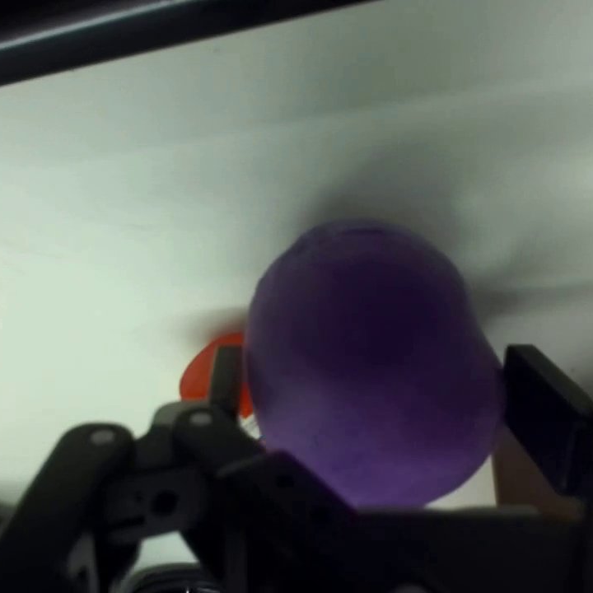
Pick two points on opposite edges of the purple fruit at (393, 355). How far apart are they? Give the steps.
True size ≈ 6.1 cm
Edge pixels: (255, 416), (476, 319)
Size in the image = √((476 − 255)² + (416 − 319)²) = 241 px
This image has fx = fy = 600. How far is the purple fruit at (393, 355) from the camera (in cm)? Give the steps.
Distance from the camera = focal length × true size ÷ size in the image = 600 × 6.1 ÷ 241 = 15.2 cm
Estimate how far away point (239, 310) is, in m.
0.21
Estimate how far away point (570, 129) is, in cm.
15.4
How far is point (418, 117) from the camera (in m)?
0.16
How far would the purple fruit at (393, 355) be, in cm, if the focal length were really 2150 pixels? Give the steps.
Distance from the camera = focal length × true size ÷ size in the image = 2150 × 6.1 ÷ 241 = 54.4 cm
